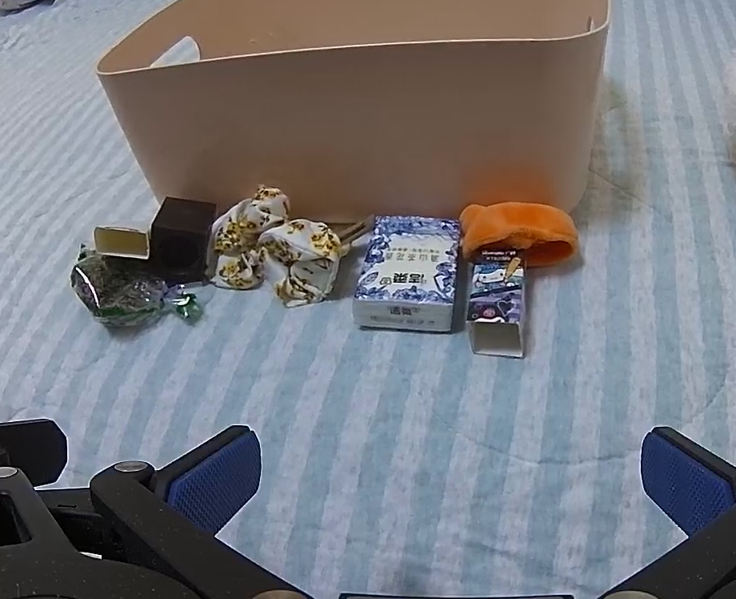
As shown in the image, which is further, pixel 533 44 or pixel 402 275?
pixel 402 275

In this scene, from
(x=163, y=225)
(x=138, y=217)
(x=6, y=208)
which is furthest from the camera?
(x=6, y=208)

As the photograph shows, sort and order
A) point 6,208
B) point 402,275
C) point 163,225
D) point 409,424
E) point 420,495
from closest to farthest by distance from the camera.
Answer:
point 420,495
point 409,424
point 402,275
point 163,225
point 6,208

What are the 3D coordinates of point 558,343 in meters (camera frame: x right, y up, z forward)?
(0.090, -0.021, 0.274)

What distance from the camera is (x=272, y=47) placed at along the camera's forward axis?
18.66 inches

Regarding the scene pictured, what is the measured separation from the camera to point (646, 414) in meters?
0.241

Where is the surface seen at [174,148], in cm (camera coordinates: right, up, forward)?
(-11.5, 8.7, 33.1)

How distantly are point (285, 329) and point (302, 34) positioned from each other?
11.06 inches

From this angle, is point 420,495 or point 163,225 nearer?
point 420,495

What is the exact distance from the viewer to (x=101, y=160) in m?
0.461

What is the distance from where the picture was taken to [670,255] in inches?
11.72

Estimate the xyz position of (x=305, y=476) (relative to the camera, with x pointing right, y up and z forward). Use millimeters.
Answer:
(-29, -76, 252)

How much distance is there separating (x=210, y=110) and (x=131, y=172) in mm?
171

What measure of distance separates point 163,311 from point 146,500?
0.854ft

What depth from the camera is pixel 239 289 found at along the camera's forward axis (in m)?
0.330

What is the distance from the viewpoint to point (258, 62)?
272 mm

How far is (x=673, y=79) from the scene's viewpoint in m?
0.424

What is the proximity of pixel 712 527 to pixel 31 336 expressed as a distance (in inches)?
14.59

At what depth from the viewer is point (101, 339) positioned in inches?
12.69

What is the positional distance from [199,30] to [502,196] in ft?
0.929

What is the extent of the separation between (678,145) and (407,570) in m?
0.321

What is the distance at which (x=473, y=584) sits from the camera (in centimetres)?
21.0

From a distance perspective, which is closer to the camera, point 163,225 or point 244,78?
point 244,78
